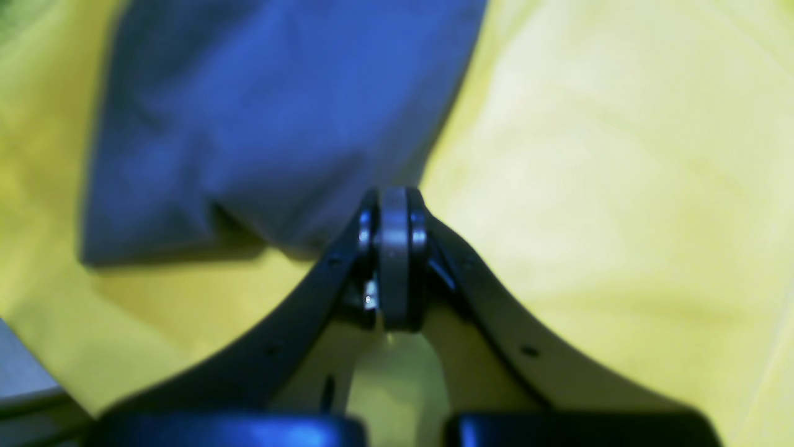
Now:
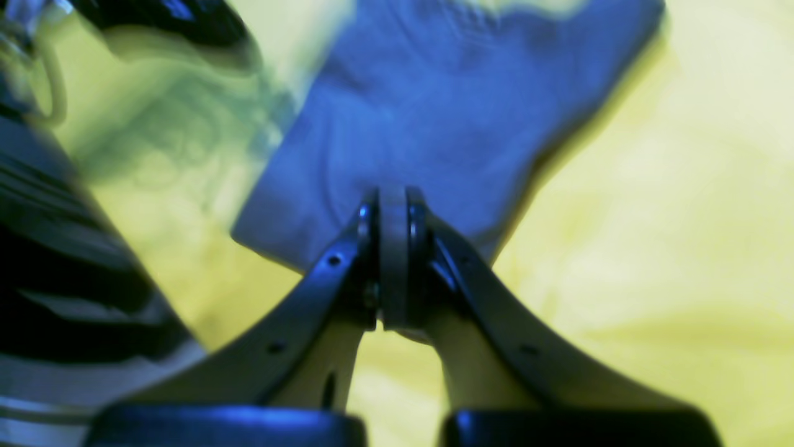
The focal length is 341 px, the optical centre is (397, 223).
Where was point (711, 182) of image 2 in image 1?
[635, 191]
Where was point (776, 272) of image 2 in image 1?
[671, 274]
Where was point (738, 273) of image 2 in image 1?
[646, 274]
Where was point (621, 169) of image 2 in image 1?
[566, 169]
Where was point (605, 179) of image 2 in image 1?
[552, 177]
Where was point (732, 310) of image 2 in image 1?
[639, 306]
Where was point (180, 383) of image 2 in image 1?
on the gripper
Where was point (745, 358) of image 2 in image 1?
[644, 346]
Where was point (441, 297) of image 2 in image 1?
on the gripper
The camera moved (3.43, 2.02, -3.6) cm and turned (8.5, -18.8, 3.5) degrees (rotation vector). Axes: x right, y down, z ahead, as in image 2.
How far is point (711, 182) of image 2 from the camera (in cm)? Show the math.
In image 1: (635, 191)
Lens distortion: small
Without the rotation = (635, 191) rotated by (-8.5, 18.8, -3.5) degrees = (856, 216)
Shift in x = 856 - 711 = 145 px
Pixels from centre = 856 - 397 = 459 px
Depth = (focal length · move right - pixels from centre · move ahead) / shift = (341 · 3.43 - 459 · (-3.6)) / 145 = (1169.63 - (-1652.4)) / 145 = 2822.03 / 145 = 19.5 cm
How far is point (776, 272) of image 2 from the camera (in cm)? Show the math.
In image 1: (671, 274)
Lens distortion: too large to triangulate
Depth ≈ 17.5 cm
